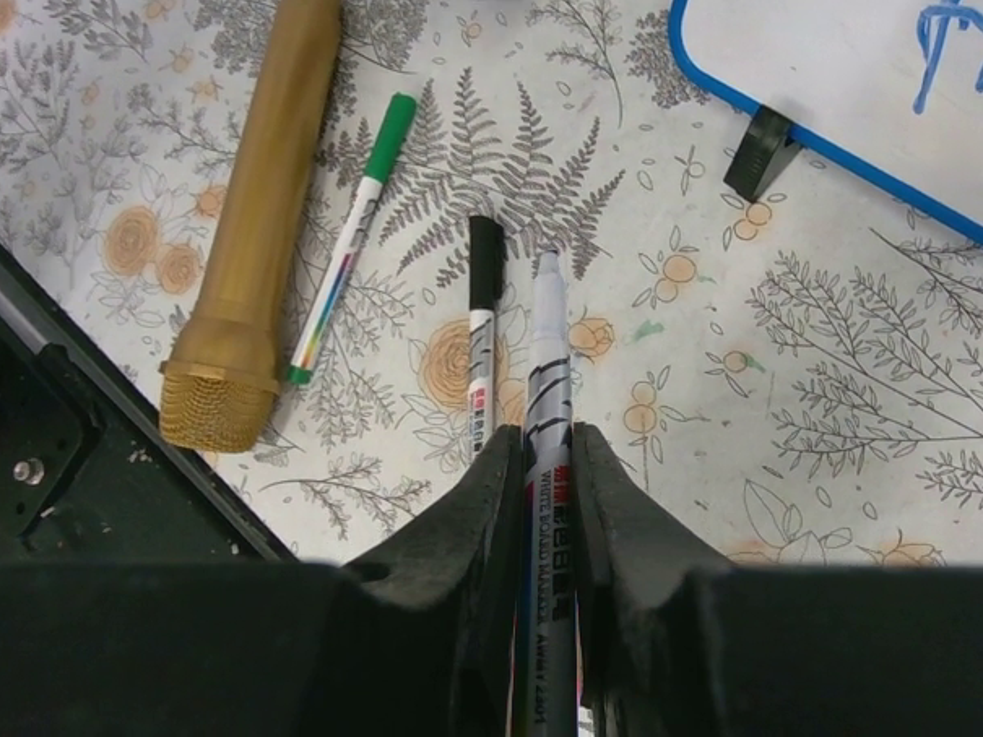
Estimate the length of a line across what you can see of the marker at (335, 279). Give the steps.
Actual span ≈ 14.2 cm
Endpoints: (294, 384), (407, 97)
Apparent span = √((407 − 294)² + (384 − 97)²) = 308 px
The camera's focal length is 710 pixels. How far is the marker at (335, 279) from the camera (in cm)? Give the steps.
Depth = focal length × actual span / apparent span = 710 × 14.2 / 308 = 32.7 cm
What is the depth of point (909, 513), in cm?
23.6
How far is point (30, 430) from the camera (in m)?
0.362
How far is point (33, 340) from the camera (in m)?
0.381
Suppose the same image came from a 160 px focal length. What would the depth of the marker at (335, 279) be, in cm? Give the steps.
Depth = focal length × actual span / apparent span = 160 × 14.2 / 308 = 7.4 cm
